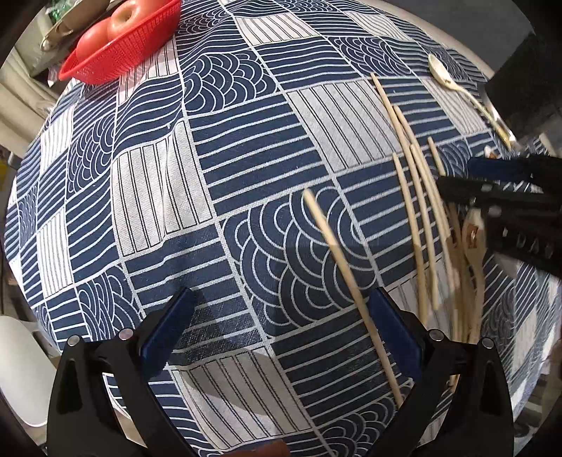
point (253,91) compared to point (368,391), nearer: Point (368,391)
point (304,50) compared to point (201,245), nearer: Point (201,245)
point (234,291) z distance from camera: 0.114 m
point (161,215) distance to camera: 0.120 m
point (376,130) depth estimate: 0.132 m
